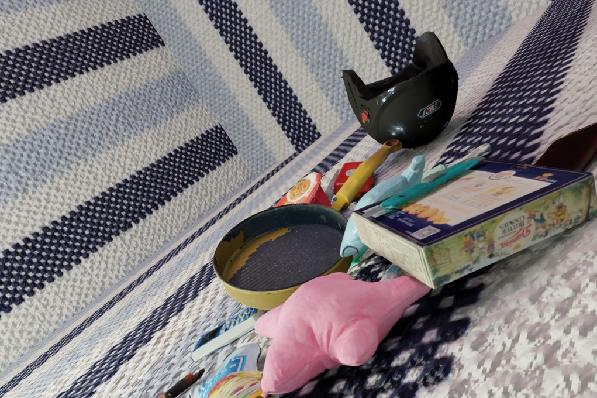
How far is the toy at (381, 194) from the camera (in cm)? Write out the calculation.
Edges: (419, 155), (341, 256)
Real size ≈ 16.5 cm
Size in pixels = √((419 − 341)² + (256 − 155)²) = 128 px
Focal length ≈ 540 px
Depth = focal length × real size ÷ size in pixels = 540 × 16.5 ÷ 128 = 69.6 cm
